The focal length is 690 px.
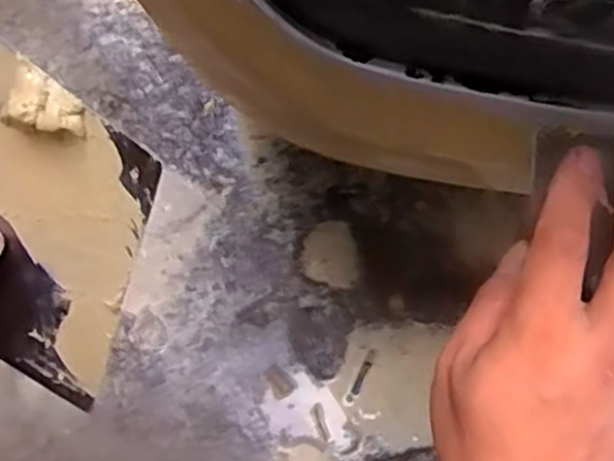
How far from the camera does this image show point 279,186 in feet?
2.571

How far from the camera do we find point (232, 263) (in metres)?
0.755

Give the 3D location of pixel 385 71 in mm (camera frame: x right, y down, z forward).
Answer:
(32, -64, 280)

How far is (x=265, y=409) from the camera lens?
683mm

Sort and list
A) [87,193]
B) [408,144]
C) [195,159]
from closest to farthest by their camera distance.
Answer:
[87,193], [408,144], [195,159]

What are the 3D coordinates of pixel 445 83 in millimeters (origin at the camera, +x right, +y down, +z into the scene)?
(56, -60, 276)

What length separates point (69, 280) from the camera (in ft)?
0.850

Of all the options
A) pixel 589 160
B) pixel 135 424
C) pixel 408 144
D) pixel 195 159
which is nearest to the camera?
pixel 589 160

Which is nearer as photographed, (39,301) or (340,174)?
(39,301)

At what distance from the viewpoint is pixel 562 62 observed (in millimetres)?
260

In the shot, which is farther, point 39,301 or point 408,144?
point 408,144

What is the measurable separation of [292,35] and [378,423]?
47.2cm

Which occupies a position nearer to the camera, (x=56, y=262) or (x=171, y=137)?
(x=56, y=262)

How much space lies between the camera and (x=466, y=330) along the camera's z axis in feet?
0.886

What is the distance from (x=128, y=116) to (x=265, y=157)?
0.603ft

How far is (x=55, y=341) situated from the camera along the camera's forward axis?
0.916 ft

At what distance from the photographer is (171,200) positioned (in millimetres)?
801

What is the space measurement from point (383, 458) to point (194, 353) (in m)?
0.220

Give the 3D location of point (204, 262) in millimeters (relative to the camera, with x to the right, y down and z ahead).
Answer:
(-109, 35, 760)

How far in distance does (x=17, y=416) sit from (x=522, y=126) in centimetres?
63.3

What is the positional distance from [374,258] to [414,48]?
471mm

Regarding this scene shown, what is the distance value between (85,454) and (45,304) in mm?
486

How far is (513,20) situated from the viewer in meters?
0.247
